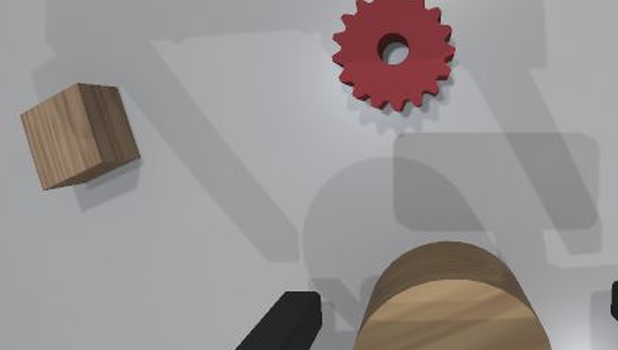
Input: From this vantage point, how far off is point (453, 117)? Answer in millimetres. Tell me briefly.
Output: Roughly 173 millimeters from the viewpoint.
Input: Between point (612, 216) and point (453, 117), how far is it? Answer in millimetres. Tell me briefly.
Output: approx 62 millimeters
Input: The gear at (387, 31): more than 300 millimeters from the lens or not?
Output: No.
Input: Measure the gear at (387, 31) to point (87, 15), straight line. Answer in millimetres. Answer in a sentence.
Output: The distance is about 114 millimeters.
